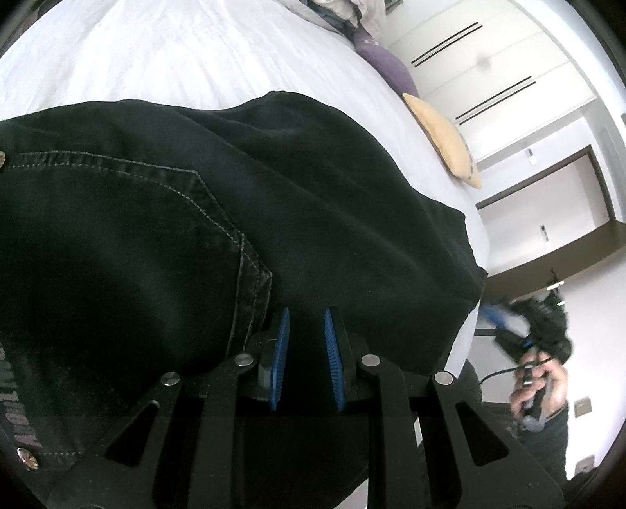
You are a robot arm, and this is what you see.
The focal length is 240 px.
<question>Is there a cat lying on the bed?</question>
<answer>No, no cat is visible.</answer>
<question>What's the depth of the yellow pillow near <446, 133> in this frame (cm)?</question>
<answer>71.4 cm.</answer>
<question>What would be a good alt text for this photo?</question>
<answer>A wide-angle view of a black gripper with blue pads reaching over dark clothing on a white bed, with another handheld device at the right.</answer>
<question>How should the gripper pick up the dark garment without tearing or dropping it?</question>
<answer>Pinch a fold of the fabric firmly between the jaws and lift it slowly.</answer>
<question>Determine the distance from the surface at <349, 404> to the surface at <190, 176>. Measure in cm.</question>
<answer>The distance is about 11.4 cm.</answer>
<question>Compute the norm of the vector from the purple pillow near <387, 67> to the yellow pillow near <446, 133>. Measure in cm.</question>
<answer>Close to 43.2 cm.</answer>
